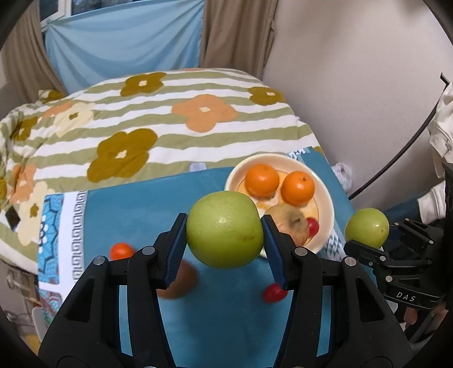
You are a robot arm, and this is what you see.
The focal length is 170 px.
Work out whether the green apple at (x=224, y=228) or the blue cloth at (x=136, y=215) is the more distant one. The blue cloth.
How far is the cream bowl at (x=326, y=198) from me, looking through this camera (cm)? 28.5 centimetres.
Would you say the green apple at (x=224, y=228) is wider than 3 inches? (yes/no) No.
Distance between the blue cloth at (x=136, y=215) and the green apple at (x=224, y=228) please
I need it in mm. 219 millimetres.
